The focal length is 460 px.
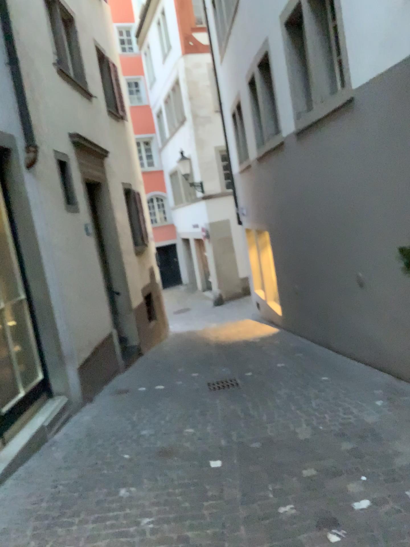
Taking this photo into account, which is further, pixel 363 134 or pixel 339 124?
pixel 339 124

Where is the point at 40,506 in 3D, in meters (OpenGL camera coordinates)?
(-1.05, -1.54, -2.95)

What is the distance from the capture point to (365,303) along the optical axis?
4867mm

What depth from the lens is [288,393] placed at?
4621 mm

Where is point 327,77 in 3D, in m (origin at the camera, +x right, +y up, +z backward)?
(1.29, 1.99, -4.81)

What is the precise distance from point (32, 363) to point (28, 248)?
46.4 inches

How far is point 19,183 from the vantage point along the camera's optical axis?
4621 mm

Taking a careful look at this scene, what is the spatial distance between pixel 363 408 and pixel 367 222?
1.78 meters

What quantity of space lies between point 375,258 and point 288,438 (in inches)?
78.7

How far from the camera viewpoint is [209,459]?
336 centimetres

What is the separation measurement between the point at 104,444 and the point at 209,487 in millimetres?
1351

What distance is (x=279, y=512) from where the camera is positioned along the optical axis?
2.50 metres

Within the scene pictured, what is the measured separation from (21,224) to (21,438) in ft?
6.75

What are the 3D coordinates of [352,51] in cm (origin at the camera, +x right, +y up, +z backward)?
(136, 199, -423)

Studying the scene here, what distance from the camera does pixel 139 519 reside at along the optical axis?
2.66 meters

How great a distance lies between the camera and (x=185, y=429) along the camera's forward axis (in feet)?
13.4

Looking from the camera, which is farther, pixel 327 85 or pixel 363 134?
pixel 327 85

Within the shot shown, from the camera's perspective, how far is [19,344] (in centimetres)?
442

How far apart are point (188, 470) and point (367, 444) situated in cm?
125

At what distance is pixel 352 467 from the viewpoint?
112 inches
